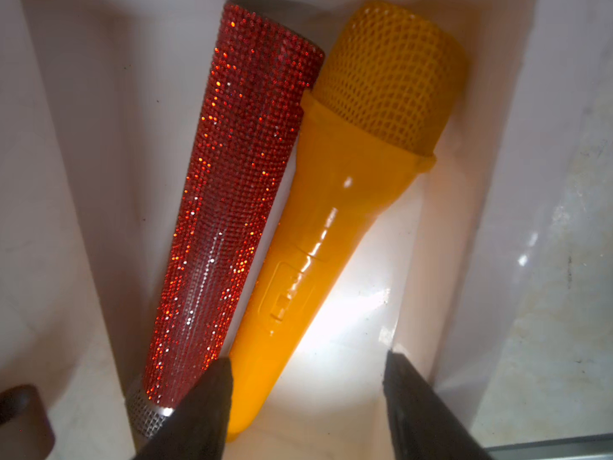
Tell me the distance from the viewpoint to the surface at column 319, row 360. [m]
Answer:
0.188 meters
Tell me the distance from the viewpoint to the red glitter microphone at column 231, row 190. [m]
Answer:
0.113 meters
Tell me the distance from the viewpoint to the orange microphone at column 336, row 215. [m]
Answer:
0.104 meters
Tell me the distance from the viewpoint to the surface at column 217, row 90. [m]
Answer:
0.101 meters
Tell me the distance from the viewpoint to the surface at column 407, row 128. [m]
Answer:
0.083 meters
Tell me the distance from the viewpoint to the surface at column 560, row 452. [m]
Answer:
0.252 meters
